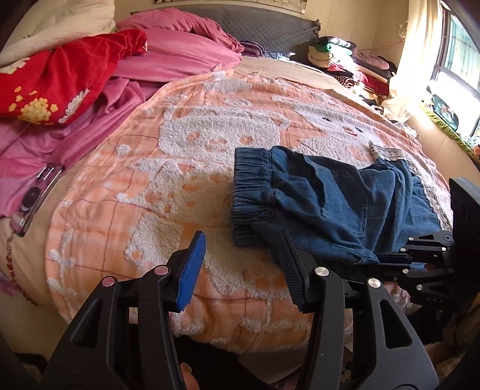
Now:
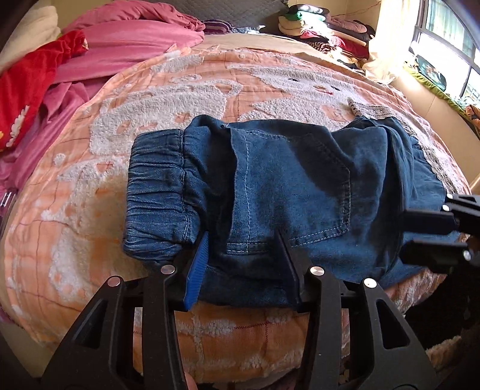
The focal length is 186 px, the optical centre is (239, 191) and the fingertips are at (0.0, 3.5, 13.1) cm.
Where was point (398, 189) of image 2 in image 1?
[394, 216]
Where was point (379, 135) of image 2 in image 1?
[390, 176]
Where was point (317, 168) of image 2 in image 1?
[348, 194]
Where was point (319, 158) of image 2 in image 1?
[349, 187]
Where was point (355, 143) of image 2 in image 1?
[374, 180]
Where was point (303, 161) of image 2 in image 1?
[340, 188]
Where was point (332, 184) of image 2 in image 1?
[356, 205]
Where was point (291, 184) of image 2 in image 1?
[333, 202]
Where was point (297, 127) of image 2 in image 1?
[337, 164]
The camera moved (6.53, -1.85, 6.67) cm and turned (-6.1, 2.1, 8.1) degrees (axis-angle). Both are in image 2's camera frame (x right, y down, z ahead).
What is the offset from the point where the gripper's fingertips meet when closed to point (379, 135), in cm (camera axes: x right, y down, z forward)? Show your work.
Match in image 1: (390, 176)
Lens distortion: too large to triangulate
Depth ~ 15.3 cm
Right of the camera ~ 15.3 cm
Down from the camera ~ -6.2 cm
From the fingertips = (right, down, depth) - fingertips = (15.3, -6.2, 15.3) - (0.0, 3.5, 13.1) = (15.3, -9.7, 2.2) cm
Would the fingertips close on that exact spot? no
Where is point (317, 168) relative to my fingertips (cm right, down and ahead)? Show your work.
Match in image 1: (348, 194)
Lens distortion: too large to triangulate
Depth ~ 14.9 cm
Right of the camera ~ 6.8 cm
Down from the camera ~ -2.0 cm
From the fingertips = (right, down, depth) - fingertips = (6.8, -2.0, 14.9) - (0.0, 3.5, 13.1) = (6.8, -5.5, 1.8) cm
Would the fingertips close on that exact spot? no
